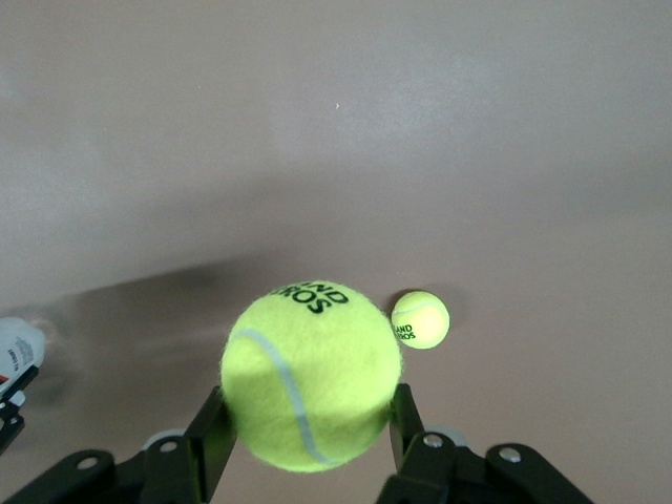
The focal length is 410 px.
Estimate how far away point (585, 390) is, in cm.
54.7
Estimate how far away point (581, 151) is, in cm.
46.8
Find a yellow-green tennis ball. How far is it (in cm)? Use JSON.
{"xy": [311, 361], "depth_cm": 12.8}
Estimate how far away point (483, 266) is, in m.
0.501
